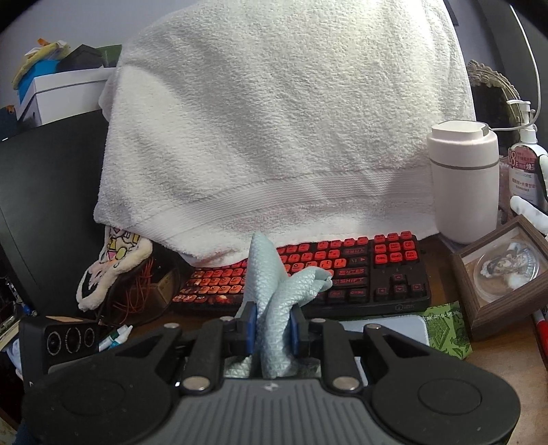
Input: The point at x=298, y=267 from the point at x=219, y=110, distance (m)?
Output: 0.241 meters
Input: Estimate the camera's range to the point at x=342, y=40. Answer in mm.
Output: 233 millimeters
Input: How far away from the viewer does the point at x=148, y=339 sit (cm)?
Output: 7.5 centimeters
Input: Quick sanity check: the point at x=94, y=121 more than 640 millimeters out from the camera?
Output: no
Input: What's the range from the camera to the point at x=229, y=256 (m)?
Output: 0.394 meters
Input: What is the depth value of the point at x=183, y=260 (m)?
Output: 0.415 meters
